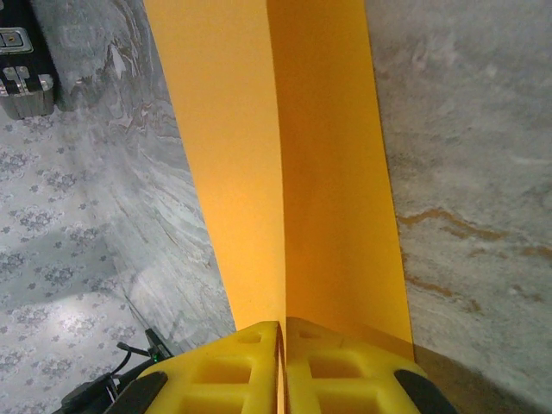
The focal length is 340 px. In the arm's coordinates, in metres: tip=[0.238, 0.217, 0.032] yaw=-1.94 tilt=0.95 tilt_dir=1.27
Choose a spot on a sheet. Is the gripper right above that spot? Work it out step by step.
Sheet: pixel (285, 147)
Spot straight below the gripper: (329, 305)
Offset right in the image: about -0.009 m
Offset up in the image: about 0.049 m
Image right, in the arm's axes = (cos(yaw), sin(yaw)) = (cos(-1.94), sin(-1.94)) = (-0.361, -0.933)
Image up, in the arm's axes = (-sin(yaw), cos(yaw)) = (0.933, -0.361)
Move = offset right * image right + offset up * image up = -0.009 * (-0.361, -0.933) + 0.049 * (0.933, -0.361) = (0.049, -0.009) m
Goal = tip + move = (0.238, 0.217) + (0.049, -0.009) = (0.287, 0.208) m
Length of the move = sqrt(0.049^2 + (-0.009)^2) = 0.050 m
Lined up (within 0.02 m)? 0.050 >= 0.02, so no
